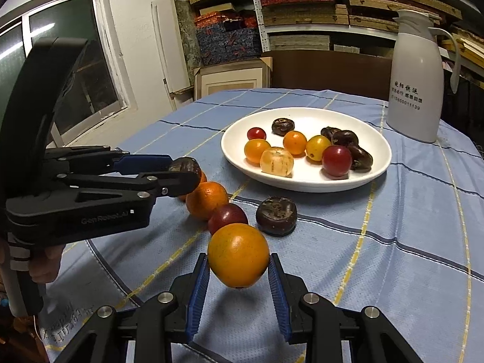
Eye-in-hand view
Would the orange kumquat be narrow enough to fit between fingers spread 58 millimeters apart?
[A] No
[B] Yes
[B]
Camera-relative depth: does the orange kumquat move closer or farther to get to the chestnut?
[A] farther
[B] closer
[A]
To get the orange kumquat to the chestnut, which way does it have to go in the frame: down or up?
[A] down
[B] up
[B]
